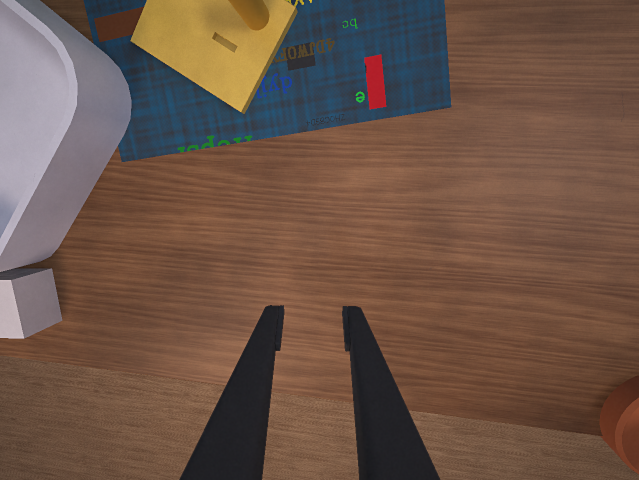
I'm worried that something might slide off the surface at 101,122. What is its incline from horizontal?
90 degrees.

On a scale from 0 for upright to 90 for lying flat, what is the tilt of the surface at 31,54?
90 degrees.

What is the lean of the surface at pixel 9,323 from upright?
90 degrees.

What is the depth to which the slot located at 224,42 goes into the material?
0.4 centimeters.

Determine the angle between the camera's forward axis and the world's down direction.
13 degrees.

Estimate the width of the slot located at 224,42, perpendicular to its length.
0.5 centimeters.

